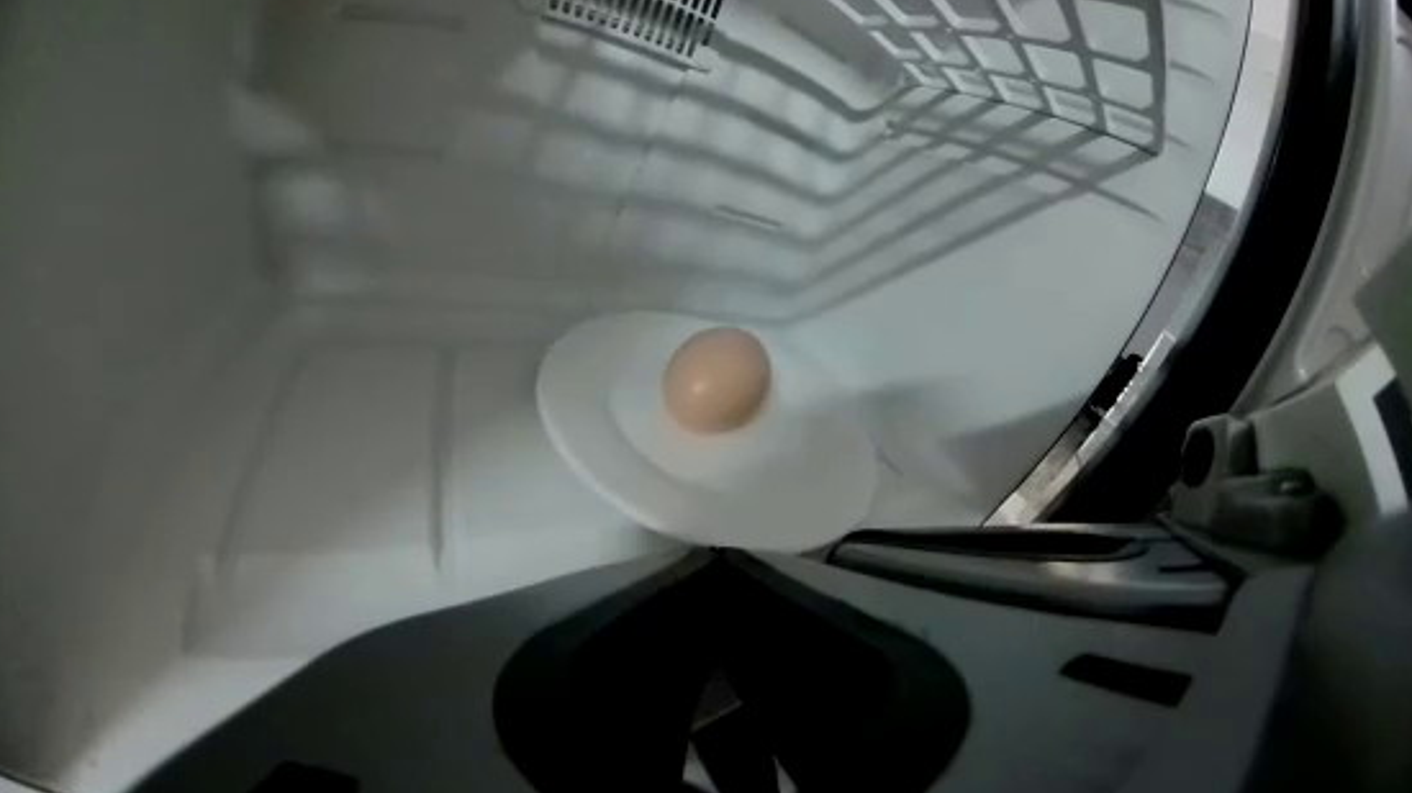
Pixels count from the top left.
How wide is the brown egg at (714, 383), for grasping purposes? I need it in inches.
roughly 1.6 in
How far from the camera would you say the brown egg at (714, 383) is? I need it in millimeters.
The brown egg at (714, 383) sits about 139 mm away.
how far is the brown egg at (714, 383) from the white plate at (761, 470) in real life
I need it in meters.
My estimate is 0.038 m.
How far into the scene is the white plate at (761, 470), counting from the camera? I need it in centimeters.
Estimated at 14.2 cm.
